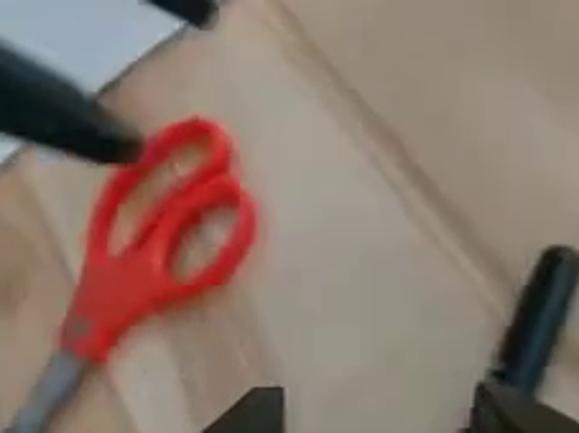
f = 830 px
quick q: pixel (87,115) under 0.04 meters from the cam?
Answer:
No.
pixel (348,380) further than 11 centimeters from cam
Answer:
Yes.
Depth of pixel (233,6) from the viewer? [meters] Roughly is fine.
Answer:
It's 0.28 meters away.
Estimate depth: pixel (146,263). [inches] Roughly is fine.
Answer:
Estimated at 9 inches.
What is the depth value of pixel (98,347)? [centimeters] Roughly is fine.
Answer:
Somewhere near 23 centimeters.
